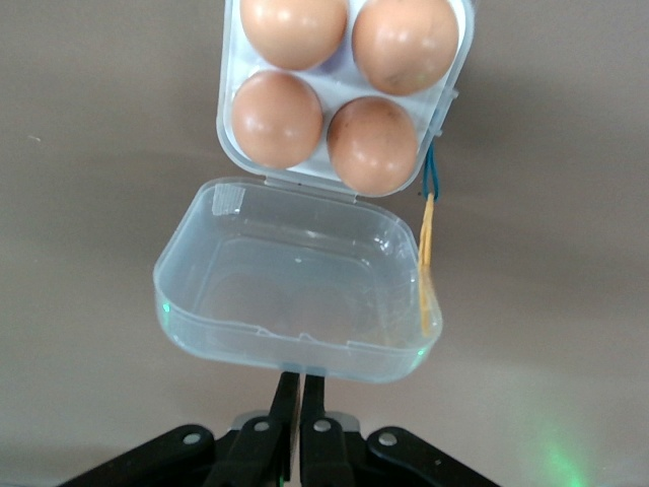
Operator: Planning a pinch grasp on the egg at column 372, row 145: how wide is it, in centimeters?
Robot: ~4.2 cm
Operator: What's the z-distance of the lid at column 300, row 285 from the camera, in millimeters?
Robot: ~205 mm
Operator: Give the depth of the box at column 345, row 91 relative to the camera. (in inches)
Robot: ~7.0 in
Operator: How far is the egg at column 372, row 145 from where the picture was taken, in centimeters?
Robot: ~17.5 cm
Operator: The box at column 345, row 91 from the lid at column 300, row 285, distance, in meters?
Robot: ~0.097 m
